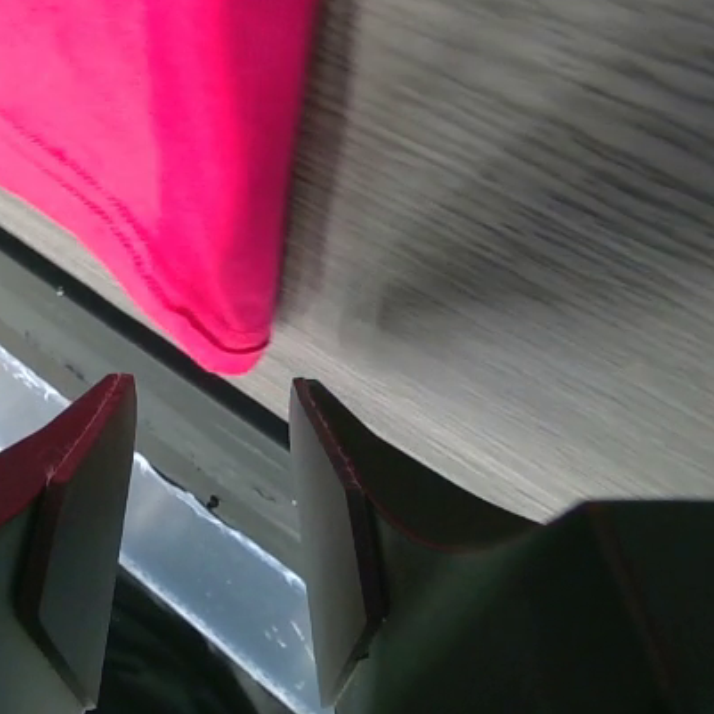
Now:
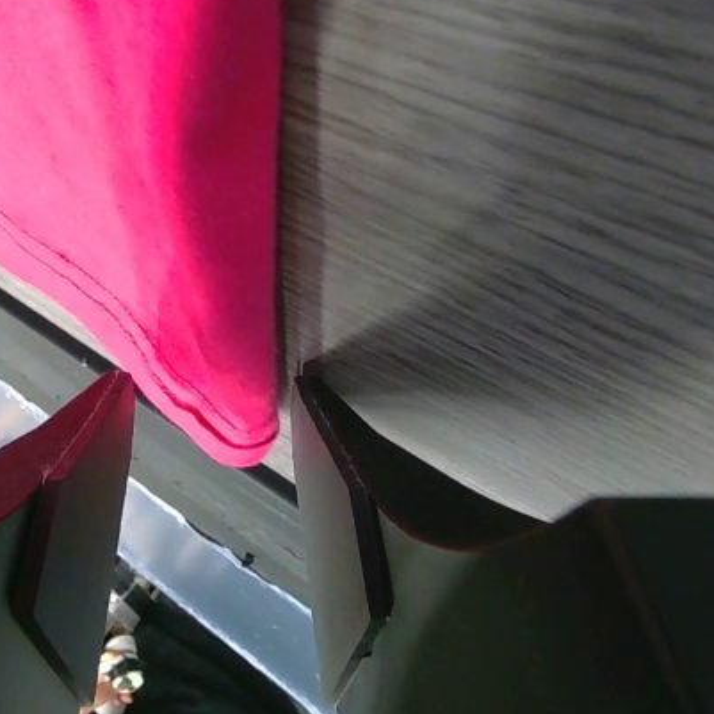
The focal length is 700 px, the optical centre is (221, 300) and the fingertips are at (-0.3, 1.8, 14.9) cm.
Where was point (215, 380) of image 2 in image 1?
[217, 274]
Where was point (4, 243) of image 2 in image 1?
out of view
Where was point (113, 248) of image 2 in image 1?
[117, 138]
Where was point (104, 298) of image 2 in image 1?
[98, 198]
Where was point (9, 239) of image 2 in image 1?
out of view
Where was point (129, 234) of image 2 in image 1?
[138, 118]
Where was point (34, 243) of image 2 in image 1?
[27, 140]
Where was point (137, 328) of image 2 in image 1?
[133, 229]
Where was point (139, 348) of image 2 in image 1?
[133, 250]
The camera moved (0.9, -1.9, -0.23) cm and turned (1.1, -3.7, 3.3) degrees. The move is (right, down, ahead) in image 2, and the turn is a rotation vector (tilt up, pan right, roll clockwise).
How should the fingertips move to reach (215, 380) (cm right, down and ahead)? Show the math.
In image 1: (217, 274)
Lens distortion: small
Corrected for the turn = (217, 274) rotated by (-1.1, 3.7, -3.3) degrees = (261, 286)
Disparity in y = 286 − 380 = -94 px
Pixels from centre = 286 − 300 = -14 px
Depth = (focal length × move down − pixels from centre × move ahead) ÷ disparity = (700 × (-1.9) − (-14) × (-0.23)) ÷ (-94) = (-1330 − 3.22) ÷ (-94) = -1333.22 ÷ (-94) = 14.2 cm
Right of the camera = (x − centre x) × depth ÷ focal length = (215 − 221) × 14.2 ÷ 700 = -0.1 cm
Down from the camera = (y − centre y) × depth ÷ focal length = (380 − 300) × 14.2 ÷ 700 = 1.6 cm
From the fingertips = (right, down, depth) − fingertips = (-0.1, 1.6, 14.2) − (-0.3, 1.8, 14.9) = (0.2, -0.2, -0.7) cm
If I closed now, would that point be between the fingertips? yes
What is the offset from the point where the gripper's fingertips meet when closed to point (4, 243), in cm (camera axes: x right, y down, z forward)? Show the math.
In image 1: out of view, so can't triangulate
Depth by eye ≈ 18.2 cm
Right of the camera = (x − centre x) × depth ÷ focal length = (4 − 221) × 18.2 ÷ 700 = -5.6 cm
Down from the camera = (y − centre y) × depth ÷ focal length = (243 − 300) × 18.2 ÷ 700 = -1.5 cm
From the fingertips = (right, down, depth) − fingertips = (-5.6, -1.5, 18.2) − (-0.3, 1.8, 14.9) = (-5.3, -3.3, 3.3) cm
If I closed now, would that point be between the fingertips? no
